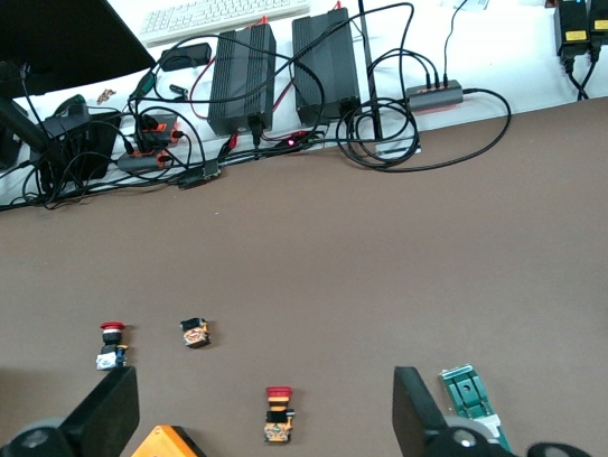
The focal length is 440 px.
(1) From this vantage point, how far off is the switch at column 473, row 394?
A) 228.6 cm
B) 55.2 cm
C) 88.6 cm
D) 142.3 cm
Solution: B
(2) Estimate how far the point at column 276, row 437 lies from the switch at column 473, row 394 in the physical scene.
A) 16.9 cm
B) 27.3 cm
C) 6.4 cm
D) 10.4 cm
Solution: B
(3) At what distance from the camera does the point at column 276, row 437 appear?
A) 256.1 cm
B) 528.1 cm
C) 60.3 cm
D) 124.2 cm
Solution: C
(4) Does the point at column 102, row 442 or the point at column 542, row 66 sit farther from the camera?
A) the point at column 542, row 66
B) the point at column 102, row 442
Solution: A
